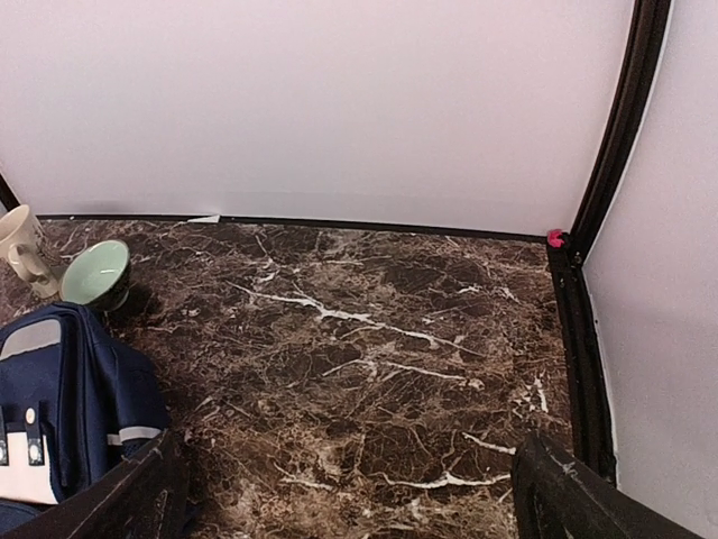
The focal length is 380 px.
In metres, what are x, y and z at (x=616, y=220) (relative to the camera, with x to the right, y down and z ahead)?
(0.352, -0.065, 0.419)

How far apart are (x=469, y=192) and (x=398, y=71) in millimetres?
193

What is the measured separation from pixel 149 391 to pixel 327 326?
0.680ft

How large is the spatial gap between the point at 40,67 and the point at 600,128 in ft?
2.800

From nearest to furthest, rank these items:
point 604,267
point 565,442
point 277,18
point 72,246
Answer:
point 565,442 < point 277,18 < point 604,267 < point 72,246

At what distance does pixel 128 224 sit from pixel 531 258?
66.2 centimetres

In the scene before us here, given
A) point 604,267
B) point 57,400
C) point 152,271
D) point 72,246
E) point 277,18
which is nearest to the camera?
point 57,400

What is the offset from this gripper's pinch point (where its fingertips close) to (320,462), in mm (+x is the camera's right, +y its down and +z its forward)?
(-27, 128, 235)

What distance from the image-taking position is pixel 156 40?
40.6 centimetres

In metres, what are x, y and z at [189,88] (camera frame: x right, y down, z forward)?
(-0.219, -0.249, 0.455)

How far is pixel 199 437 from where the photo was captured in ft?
1.151

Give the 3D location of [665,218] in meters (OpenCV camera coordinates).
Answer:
(0.329, -0.053, 0.303)

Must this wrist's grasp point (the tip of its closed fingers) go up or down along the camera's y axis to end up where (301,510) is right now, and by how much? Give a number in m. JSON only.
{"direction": "down", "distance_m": 0.164}

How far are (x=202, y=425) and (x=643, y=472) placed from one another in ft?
1.482

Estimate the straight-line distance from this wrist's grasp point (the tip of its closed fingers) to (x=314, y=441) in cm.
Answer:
27.7

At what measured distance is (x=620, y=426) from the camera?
0.326m

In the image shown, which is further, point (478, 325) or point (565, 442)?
point (478, 325)

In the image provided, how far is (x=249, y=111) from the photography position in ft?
1.550

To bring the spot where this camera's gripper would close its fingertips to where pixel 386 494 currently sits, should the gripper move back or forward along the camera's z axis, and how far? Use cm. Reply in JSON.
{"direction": "forward", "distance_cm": 20.9}

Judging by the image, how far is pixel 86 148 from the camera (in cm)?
56.2

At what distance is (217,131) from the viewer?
504 millimetres

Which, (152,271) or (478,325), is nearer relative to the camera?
(478,325)

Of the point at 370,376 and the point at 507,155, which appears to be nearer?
the point at 370,376

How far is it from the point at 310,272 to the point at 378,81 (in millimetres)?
252

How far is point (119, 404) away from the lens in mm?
279

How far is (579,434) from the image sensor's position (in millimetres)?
316

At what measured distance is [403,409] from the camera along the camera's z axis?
0.359 meters
